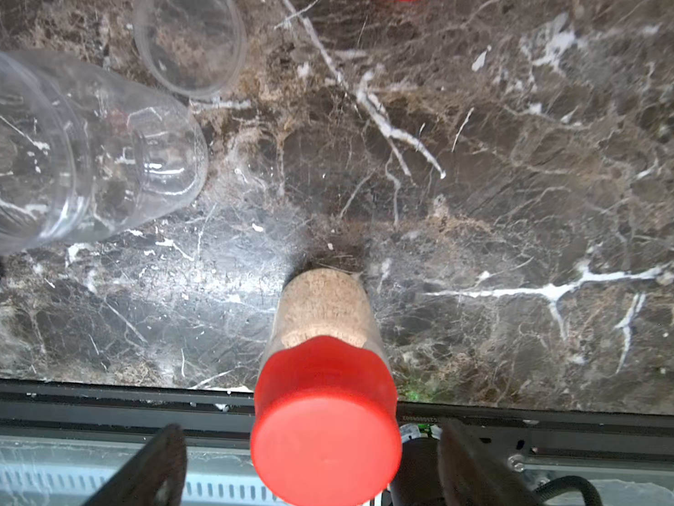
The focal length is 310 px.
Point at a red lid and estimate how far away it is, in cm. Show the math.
Pixel: (327, 441)
Edges: (255, 423), (396, 423)
Size in the image = 396 - 255 = 141 px
Real size ≈ 5.7 cm
Depth = focal length × real size / size in the image = 310 × 5.7 / 141 = 12.5 cm
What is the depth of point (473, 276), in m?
0.24
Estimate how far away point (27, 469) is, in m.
0.31
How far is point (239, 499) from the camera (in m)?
0.31
